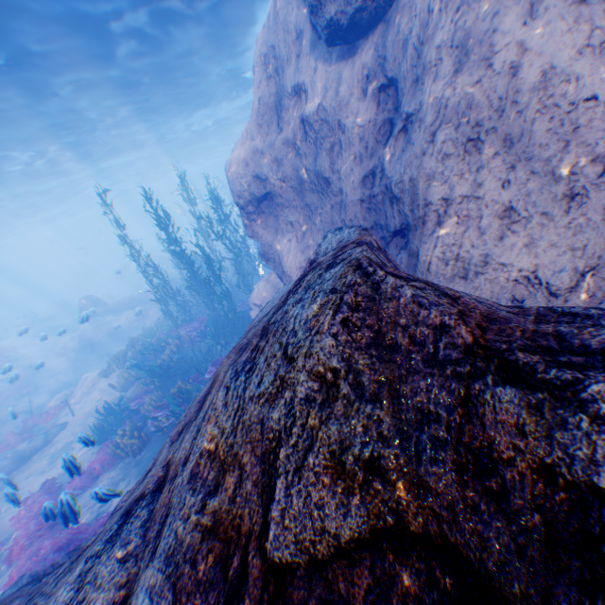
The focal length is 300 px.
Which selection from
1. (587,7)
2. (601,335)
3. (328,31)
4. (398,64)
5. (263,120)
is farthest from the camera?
(263,120)

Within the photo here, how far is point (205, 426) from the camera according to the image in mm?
2271

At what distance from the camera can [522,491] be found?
127cm

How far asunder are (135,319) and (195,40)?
18732 millimetres

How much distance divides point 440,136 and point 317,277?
3606 mm

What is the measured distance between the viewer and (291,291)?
8.92 feet

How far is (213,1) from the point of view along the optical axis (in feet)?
37.5

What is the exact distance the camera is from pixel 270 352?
6.85 feet

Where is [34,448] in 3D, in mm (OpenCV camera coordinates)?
(-11559, 6299, 13047)

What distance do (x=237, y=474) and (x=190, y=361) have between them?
11.4 meters

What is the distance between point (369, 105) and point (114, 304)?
2582 cm

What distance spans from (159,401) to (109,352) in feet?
63.3

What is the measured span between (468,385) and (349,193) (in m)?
6.35

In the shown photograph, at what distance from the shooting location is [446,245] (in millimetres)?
4504

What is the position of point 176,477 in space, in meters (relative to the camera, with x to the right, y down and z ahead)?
(-0.95, 1.32, 2.28)

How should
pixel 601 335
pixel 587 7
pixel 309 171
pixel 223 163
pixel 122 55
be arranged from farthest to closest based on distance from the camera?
1. pixel 223 163
2. pixel 122 55
3. pixel 309 171
4. pixel 587 7
5. pixel 601 335

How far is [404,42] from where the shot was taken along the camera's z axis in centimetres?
529

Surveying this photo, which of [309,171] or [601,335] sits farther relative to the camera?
[309,171]

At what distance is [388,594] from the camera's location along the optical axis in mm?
1462

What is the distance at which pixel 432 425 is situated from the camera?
1585 mm

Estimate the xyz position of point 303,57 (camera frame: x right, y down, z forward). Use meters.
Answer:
(0.03, -6.05, 7.46)

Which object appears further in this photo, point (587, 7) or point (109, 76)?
point (109, 76)

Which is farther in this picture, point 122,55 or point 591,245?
point 122,55
